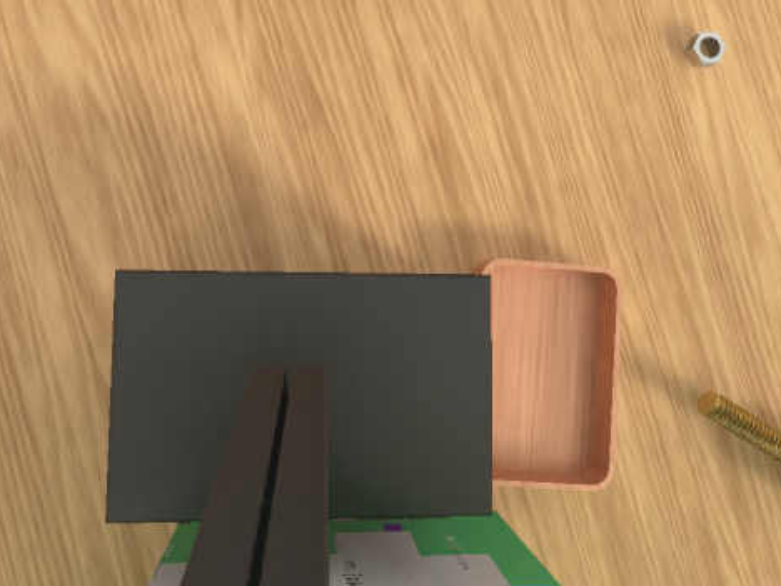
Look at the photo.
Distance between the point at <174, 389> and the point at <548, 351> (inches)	4
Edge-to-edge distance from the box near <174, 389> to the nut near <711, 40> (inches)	4
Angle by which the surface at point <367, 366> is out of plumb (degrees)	90
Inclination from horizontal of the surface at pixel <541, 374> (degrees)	0
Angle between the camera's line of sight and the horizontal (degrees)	81
